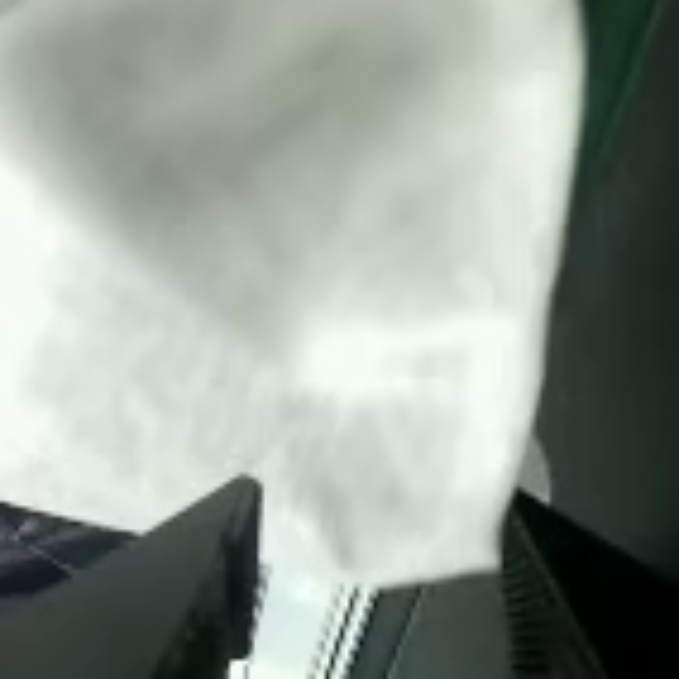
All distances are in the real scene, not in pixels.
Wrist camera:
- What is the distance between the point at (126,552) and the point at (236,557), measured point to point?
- 1.9 cm
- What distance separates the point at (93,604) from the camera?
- 11.7 cm
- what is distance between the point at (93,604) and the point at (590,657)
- 5.3 cm
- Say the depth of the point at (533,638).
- 14.2 cm
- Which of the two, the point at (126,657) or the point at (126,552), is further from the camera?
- The point at (126,552)
